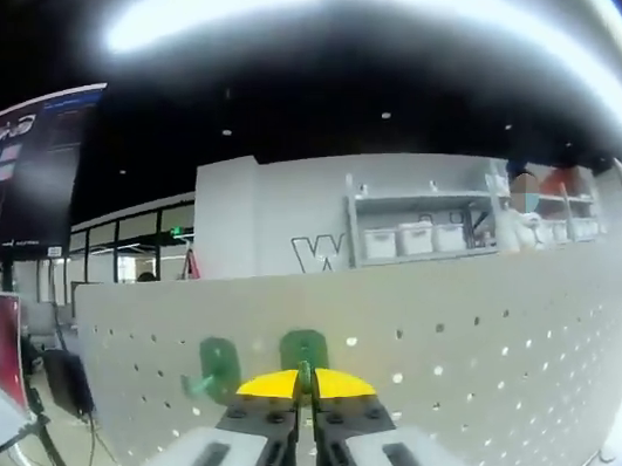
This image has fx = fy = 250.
Pixel <312, 180> — depth?
2.82 meters
What is the depth value of pixel <282, 196>?
2.81 meters
What's the range from the camera to pixel <281, 268>?
2.61 meters
please estimate depth for pixel <430, 412>
0.11 meters
Measure pixel <328, 193> to pixel <282, 196>, straight line.
0.52 meters
Which would the camera see as farther away: pixel <487, 111> or pixel <469, 367>?
Pixel <487, 111>
Please give distance of pixel <469, 367> from pixel <312, 180>.
2.80 meters
please estimate depth for pixel <328, 193>
2.77 meters
